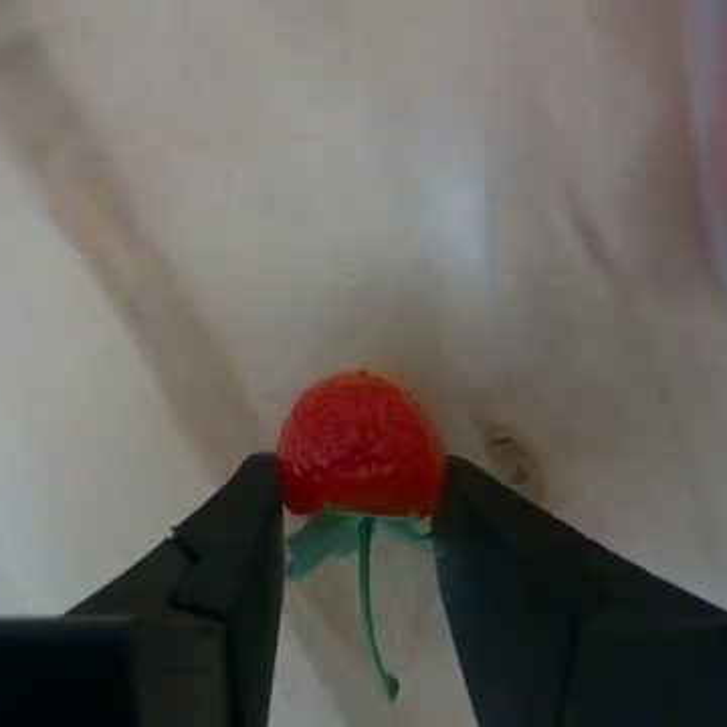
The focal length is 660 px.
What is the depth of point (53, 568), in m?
0.121
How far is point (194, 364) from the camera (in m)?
0.115
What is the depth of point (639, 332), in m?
0.106
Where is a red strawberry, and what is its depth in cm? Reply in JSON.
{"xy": [360, 451], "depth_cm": 9.4}
